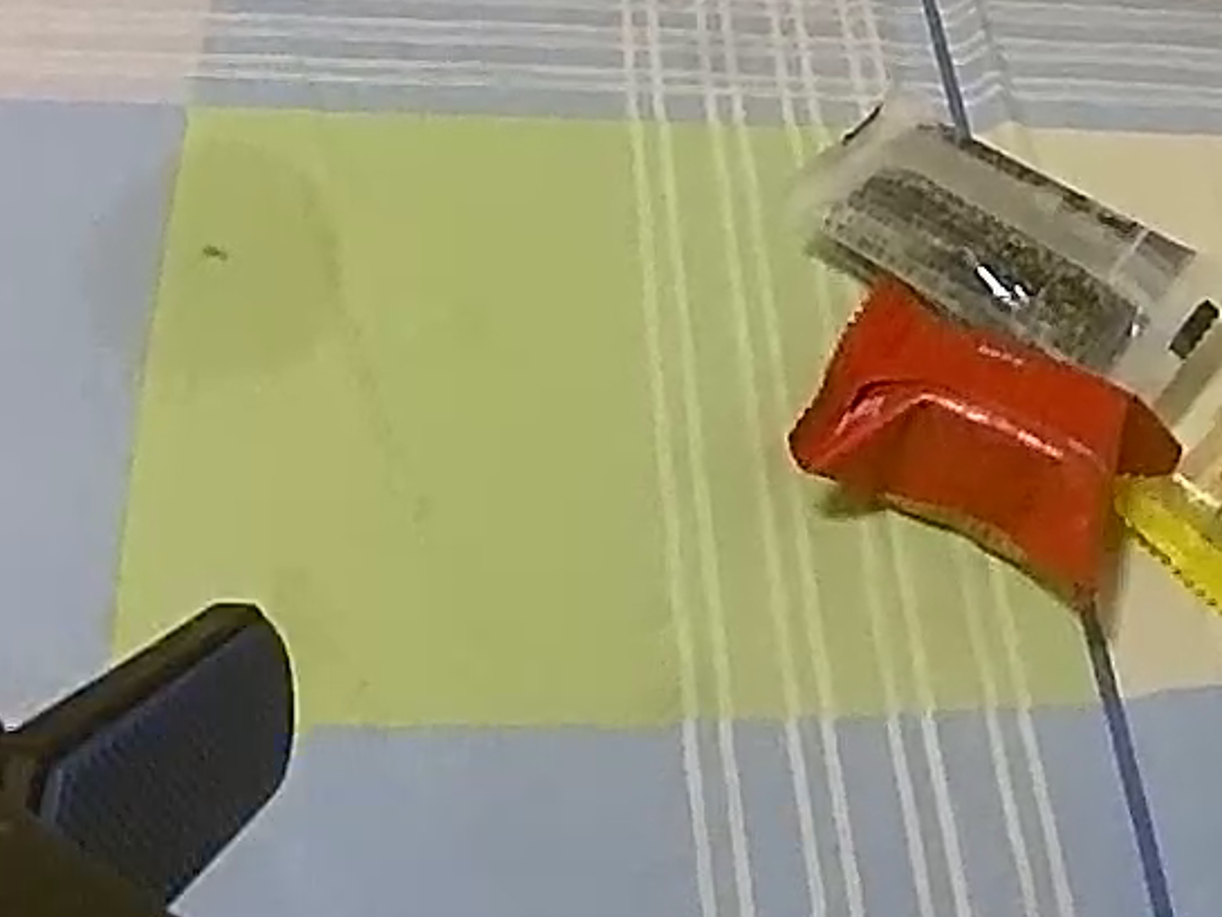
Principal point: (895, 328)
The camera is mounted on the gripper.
Roughly where is the bright red snack packet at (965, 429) relative to the camera, in inches? Use x right, y down, z forward for the axes and give x, y, z.

(0.9, 1.5, 11.7)

